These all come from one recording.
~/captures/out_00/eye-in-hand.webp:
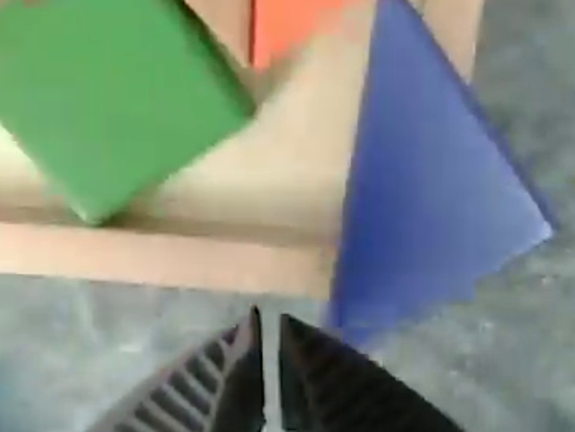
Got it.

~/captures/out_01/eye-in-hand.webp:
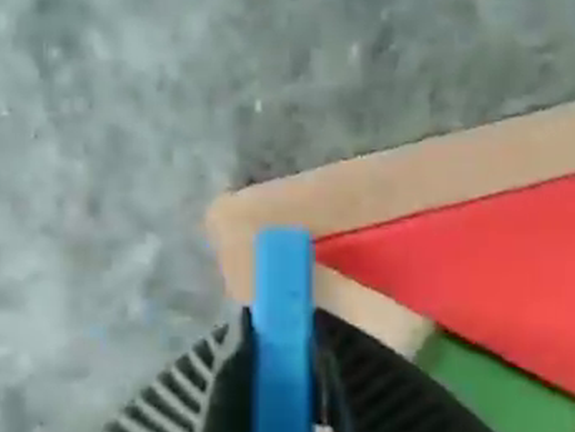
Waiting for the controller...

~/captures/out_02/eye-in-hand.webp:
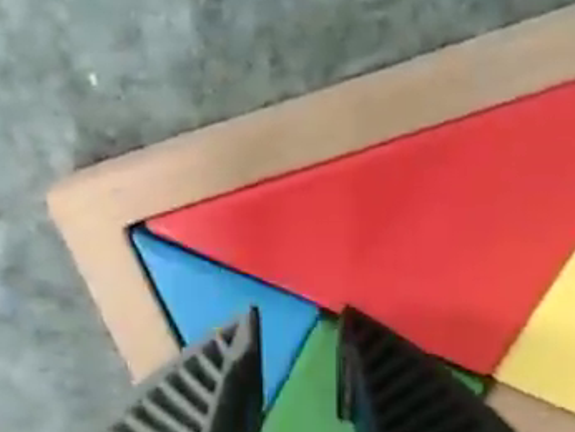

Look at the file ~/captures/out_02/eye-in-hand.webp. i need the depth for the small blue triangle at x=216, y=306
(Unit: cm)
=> 12.6
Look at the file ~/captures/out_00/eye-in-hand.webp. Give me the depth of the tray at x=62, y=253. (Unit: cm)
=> 13.0
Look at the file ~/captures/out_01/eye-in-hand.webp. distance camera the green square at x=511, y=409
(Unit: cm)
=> 13.4
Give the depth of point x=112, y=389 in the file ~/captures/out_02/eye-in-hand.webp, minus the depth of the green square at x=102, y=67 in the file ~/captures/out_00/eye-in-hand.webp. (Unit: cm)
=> 2.4
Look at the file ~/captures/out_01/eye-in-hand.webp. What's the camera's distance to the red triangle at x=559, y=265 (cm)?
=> 12.3
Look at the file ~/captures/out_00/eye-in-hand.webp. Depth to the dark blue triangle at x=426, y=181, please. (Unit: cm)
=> 11.1
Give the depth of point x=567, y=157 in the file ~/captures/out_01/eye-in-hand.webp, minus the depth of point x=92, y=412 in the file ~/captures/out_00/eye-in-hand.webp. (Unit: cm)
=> -3.5
